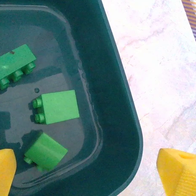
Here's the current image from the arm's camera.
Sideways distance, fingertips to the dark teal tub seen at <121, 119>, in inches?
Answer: 1.7 in to the right
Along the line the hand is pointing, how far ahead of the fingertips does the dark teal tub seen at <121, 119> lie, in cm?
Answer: 9.7 cm
